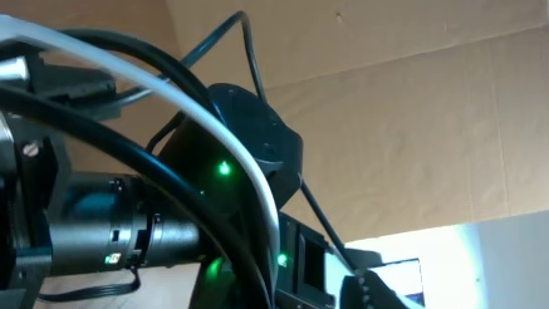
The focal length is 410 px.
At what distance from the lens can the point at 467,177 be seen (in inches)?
35.15

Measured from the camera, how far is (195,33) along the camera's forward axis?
3.014ft

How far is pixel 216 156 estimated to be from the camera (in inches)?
7.73

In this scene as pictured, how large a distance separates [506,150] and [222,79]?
65.0 centimetres

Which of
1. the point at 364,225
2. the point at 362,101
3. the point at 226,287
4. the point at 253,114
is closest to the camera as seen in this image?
the point at 226,287

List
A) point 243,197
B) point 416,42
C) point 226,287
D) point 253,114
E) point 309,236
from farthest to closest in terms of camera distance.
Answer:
point 416,42
point 309,236
point 253,114
point 243,197
point 226,287

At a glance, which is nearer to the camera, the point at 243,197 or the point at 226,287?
the point at 226,287

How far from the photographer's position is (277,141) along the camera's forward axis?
0.23m

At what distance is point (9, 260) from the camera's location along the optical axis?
0.582 ft

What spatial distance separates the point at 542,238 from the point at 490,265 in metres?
0.46

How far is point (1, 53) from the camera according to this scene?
150 mm

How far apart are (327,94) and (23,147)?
76.4cm

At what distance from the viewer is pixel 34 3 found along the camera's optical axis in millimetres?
528

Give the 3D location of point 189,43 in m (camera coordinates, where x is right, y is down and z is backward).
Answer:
(-0.191, -0.250, -0.928)

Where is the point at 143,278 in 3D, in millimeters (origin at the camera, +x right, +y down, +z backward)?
(-201, 191, -646)

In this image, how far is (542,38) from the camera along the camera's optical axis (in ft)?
2.58

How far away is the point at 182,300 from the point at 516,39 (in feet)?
2.71

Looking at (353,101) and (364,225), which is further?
(364,225)

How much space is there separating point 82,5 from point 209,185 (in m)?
0.54

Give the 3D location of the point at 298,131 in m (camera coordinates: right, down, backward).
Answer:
(0.056, -0.053, -0.936)

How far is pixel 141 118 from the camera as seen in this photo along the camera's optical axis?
2.377 feet

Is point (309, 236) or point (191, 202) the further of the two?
point (309, 236)

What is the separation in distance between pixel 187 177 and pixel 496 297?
3.89 m
